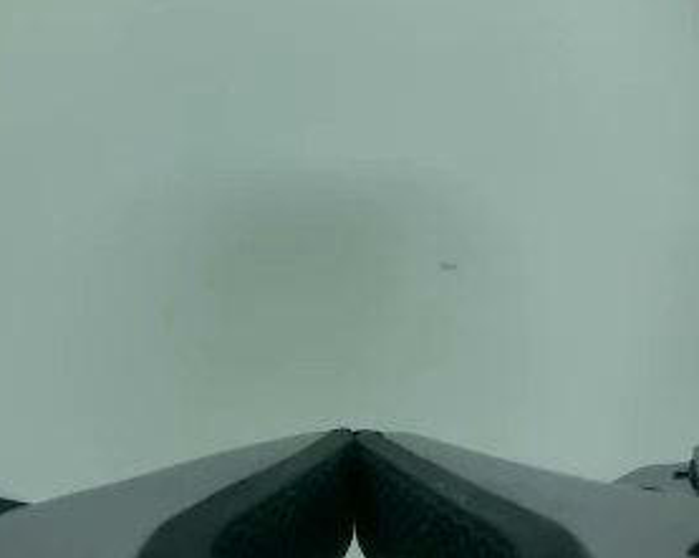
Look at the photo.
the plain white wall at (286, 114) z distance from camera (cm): 42.3
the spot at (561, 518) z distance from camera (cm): 6.2
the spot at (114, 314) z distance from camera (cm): 38.9
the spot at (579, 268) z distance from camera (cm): 53.5
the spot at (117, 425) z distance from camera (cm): 39.4
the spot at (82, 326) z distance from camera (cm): 38.0
